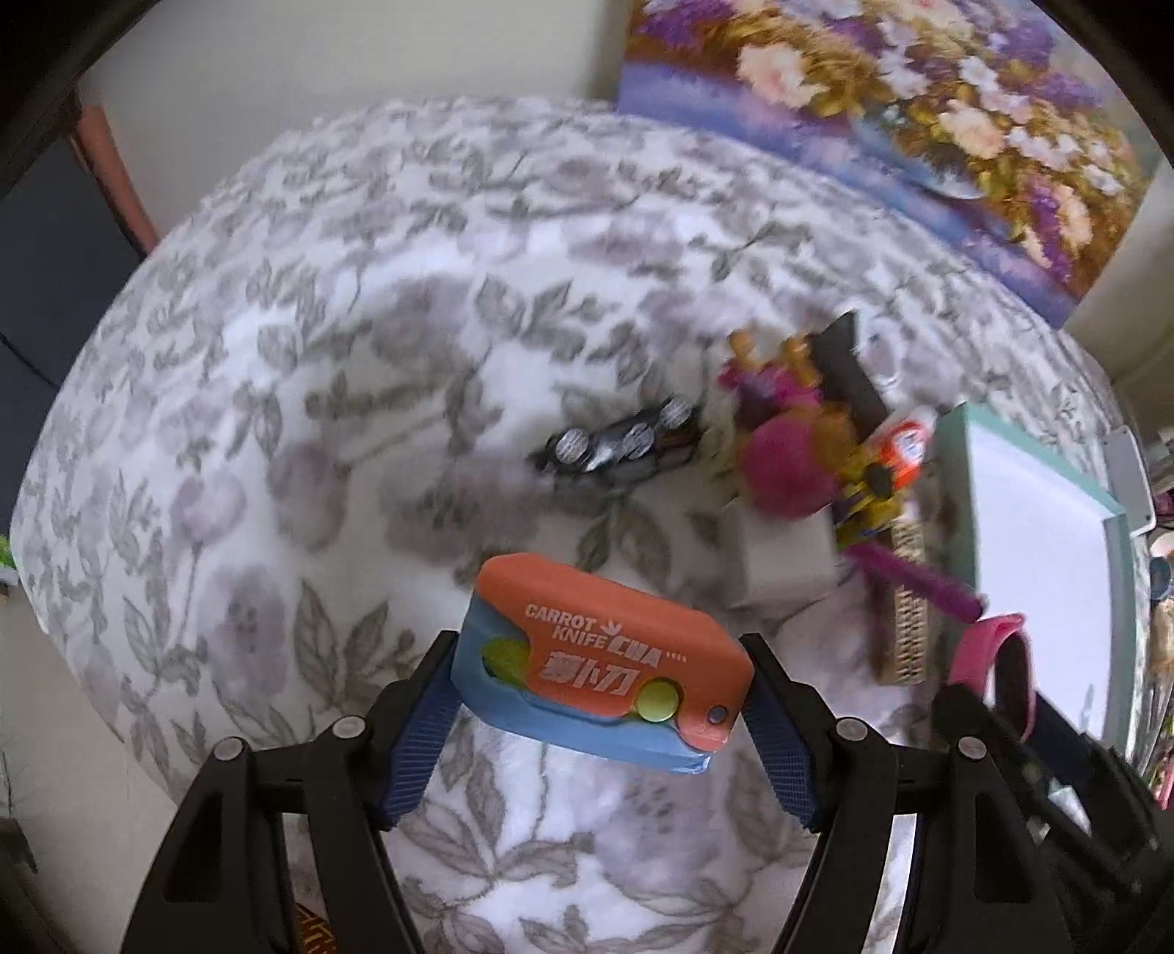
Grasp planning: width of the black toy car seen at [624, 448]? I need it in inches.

Something like 1.0 inches.

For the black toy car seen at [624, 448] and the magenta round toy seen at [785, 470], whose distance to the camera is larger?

Farther: the black toy car

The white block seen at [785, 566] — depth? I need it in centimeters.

Somewhere near 16.3 centimeters.

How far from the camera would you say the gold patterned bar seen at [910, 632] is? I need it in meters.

Somewhere near 0.168 meters.

